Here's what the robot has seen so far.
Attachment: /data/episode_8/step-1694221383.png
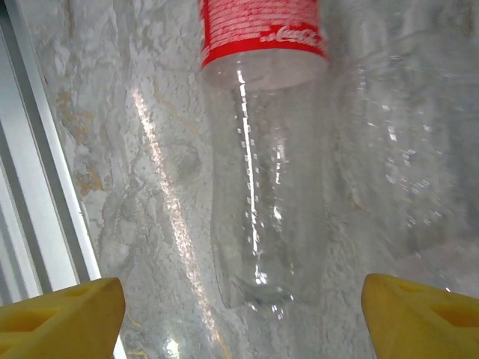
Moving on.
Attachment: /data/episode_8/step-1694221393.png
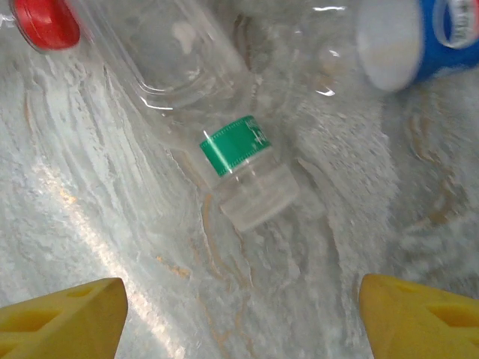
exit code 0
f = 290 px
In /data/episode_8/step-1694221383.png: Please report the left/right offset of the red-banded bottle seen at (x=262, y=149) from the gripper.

Right: 0.5 inches.

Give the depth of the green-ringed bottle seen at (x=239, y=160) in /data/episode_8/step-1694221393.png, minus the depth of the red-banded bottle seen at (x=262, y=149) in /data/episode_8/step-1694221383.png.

-1.7 inches.

